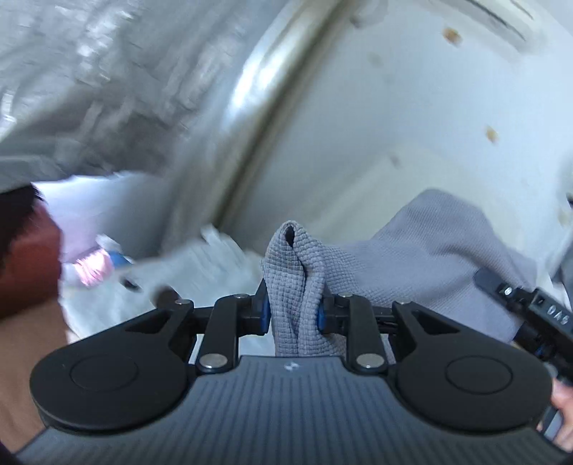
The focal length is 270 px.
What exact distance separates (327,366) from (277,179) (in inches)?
46.47

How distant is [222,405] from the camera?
48 mm

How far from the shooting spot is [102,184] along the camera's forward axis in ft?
2.164

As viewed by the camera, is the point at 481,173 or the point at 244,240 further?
the point at 244,240

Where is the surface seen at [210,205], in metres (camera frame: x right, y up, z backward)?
(-0.292, 0.092, -0.961)

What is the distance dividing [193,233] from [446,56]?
1391mm

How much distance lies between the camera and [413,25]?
914 millimetres

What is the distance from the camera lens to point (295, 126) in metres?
1.143

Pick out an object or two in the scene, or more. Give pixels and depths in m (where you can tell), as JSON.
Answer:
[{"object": "white wall", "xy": [412, 107], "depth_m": 0.996}, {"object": "grey waffle-knit garment", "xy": [430, 258]}]

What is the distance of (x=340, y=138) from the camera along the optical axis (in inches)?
43.73

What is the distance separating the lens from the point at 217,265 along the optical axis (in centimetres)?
42.4

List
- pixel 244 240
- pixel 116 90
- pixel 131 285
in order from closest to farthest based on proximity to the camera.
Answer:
pixel 131 285
pixel 116 90
pixel 244 240

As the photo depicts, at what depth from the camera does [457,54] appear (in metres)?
0.878

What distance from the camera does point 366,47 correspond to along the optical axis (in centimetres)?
100.1

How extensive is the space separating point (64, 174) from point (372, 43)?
4.237 feet

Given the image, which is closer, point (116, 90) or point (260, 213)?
point (116, 90)

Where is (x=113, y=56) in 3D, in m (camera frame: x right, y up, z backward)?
(-0.364, 0.361, -0.376)

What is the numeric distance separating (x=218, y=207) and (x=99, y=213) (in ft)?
1.513
